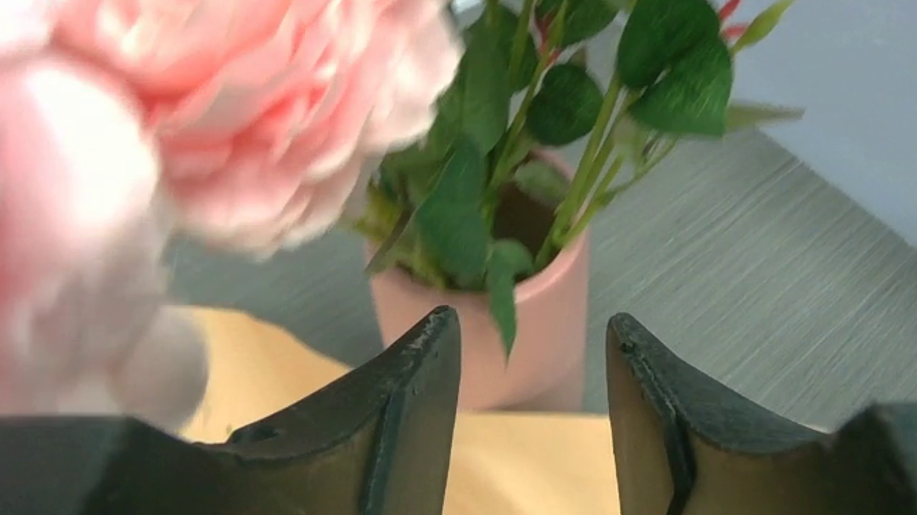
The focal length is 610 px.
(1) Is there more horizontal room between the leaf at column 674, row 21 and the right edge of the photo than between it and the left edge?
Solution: no
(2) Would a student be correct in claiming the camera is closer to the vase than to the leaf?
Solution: no
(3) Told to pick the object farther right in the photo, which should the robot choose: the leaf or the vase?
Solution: the leaf
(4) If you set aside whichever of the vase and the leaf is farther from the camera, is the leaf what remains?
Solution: yes
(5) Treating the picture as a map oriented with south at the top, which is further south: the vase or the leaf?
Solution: the leaf
